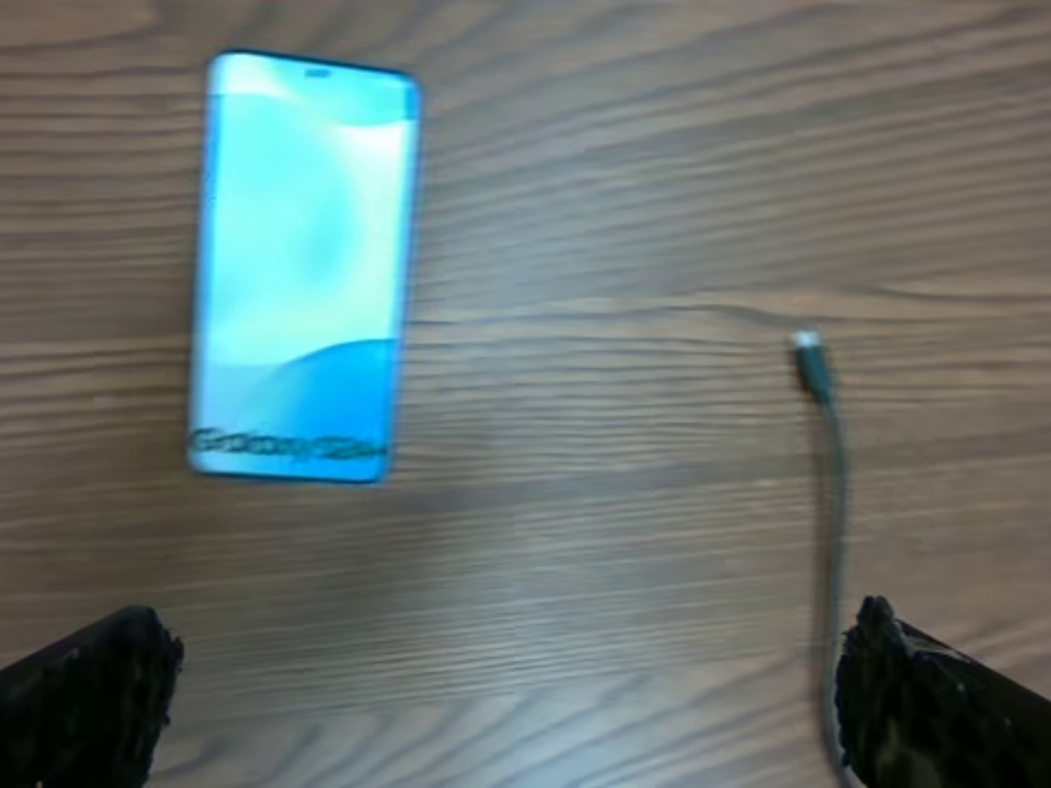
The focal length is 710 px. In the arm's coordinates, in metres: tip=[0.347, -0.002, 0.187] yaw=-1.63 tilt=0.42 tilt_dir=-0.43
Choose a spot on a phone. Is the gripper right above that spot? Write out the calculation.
Phone: at (301, 261)
Going straight down, the gripper lands at: (435, 447)
Offset right in the picture ≈ -0.051 m
Offset up in the picture ≈ 0.072 m
Picture right, in the arm's axes = (cos(yaw), sin(yaw)) = (cos(-1.63), sin(-1.63)) = (-0.059, -0.998)
Picture up, in the arm's axes = (-sin(yaw), cos(yaw)) = (0.998, -0.059)
Move = offset right × picture right + offset up × picture up = -0.051 × (-0.059, -0.998) + 0.072 × (0.998, -0.059) = (0.075, 0.047) m
New position = tip + move = (0.347, -0.002) + (0.075, 0.047) = (0.422, 0.045) m
Distance to move = √(0.075² + 0.047²) = 0.089 m
Lined up (within 0.02 m)? 0.089 ≥ 0.02, so no
